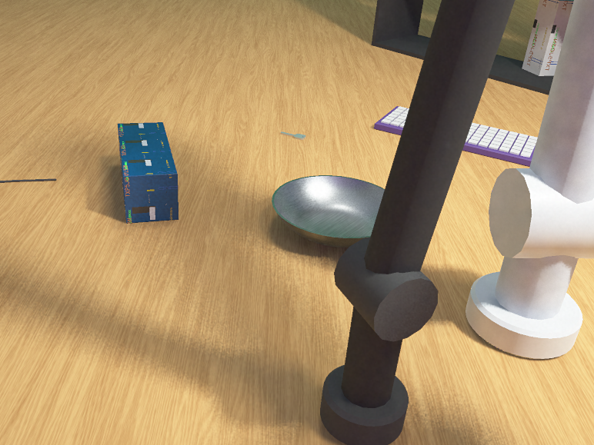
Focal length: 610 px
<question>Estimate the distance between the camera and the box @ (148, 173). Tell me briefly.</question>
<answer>0.780 m, roughly.</answer>
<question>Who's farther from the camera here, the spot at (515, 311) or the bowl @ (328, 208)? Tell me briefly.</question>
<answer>Looks like the bowl @ (328, 208).</answer>
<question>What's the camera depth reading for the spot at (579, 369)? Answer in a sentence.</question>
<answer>It's 0.618 m away.</answer>
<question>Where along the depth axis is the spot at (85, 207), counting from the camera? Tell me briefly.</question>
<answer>Roughly 0.829 m.</answer>
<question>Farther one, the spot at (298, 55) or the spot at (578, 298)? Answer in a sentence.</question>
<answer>The more distant is the spot at (298, 55).</answer>
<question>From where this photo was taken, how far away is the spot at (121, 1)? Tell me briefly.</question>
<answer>2.095 m.</answer>
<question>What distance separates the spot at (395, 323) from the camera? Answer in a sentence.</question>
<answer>That's 0.447 m.</answer>
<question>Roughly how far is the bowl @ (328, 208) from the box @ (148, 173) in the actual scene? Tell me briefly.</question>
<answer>Roughly 0.257 m in a straight line.</answer>
